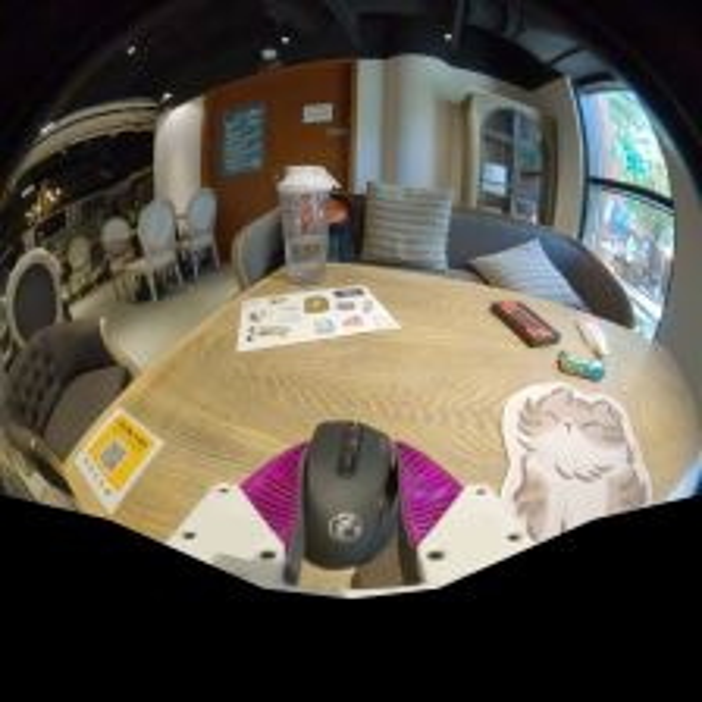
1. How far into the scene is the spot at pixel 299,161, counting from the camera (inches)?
Its depth is about 91.7 in.
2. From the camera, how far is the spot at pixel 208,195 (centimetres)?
It's about 230.1 cm away.
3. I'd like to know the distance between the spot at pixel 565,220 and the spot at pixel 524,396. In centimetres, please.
Somewhere around 229.3 cm.
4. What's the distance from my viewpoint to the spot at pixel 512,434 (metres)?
0.219 m or so.
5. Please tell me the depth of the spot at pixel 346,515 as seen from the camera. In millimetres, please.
It's about 97 mm away.
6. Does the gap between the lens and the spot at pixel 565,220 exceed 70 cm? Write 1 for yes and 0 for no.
1
